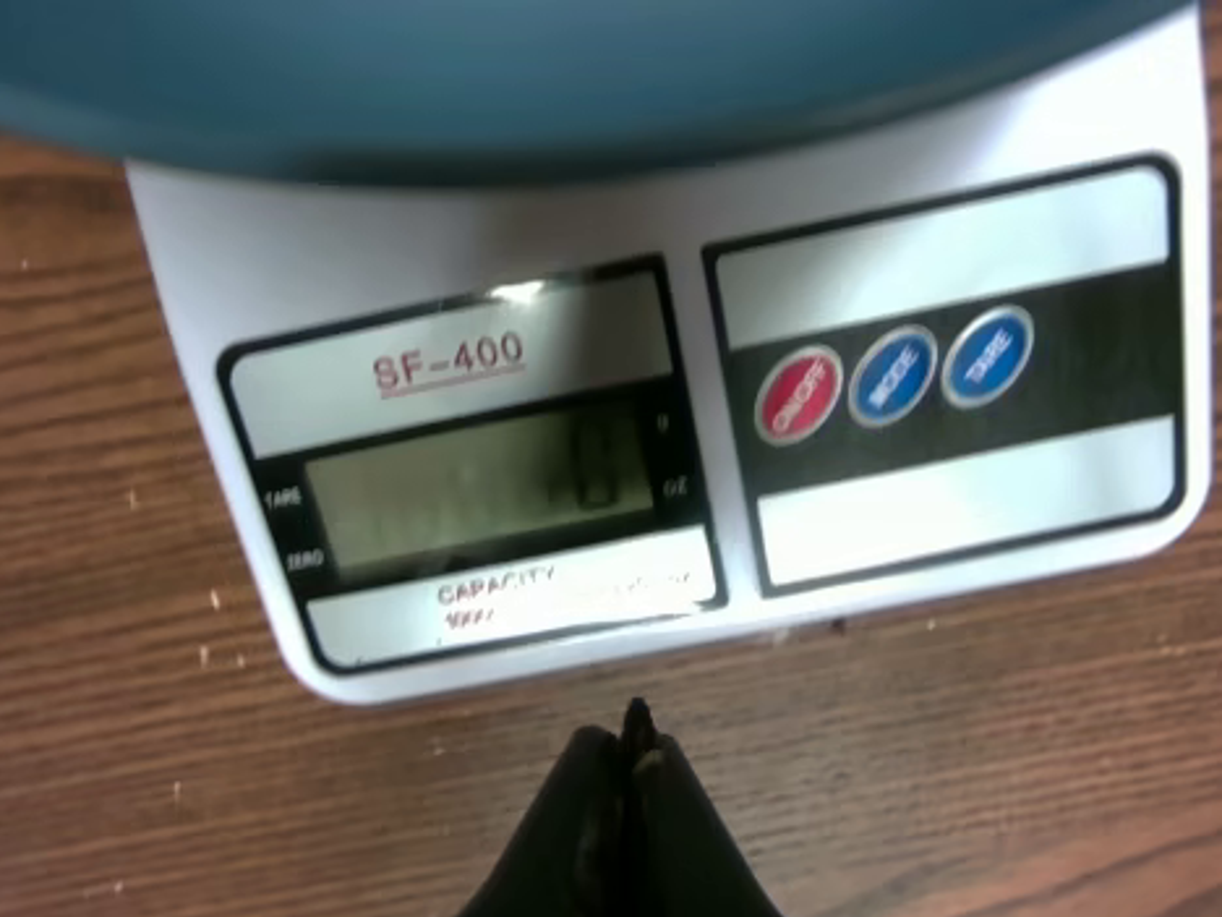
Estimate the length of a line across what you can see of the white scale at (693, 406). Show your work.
Actual size ≈ 15.0 cm
Opposite edges: (208, 440), (1208, 293)
Size in the image = √((1208 - 208)² + (440 - 293)²) = 1011 px
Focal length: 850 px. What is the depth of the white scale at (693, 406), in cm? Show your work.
Depth = focal length × actual size / size in the image = 850 × 15.0 / 1011 = 12.6 cm
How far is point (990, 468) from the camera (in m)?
0.13
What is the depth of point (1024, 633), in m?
0.15
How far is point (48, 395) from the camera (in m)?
0.15
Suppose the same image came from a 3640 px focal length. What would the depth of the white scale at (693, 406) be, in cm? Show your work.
Depth = focal length × actual size / size in the image = 3640 × 15.0 / 1011 = 54.0 cm
